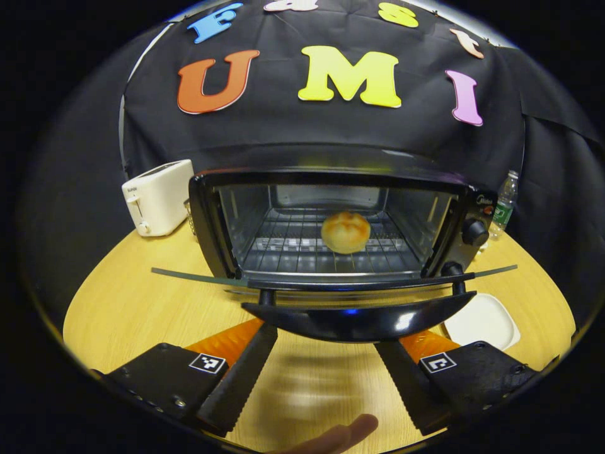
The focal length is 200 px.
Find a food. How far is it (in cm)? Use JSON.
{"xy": [346, 227], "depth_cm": 25.7}
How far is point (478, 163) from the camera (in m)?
0.580
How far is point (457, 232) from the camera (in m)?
0.189
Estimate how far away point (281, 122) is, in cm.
51.2
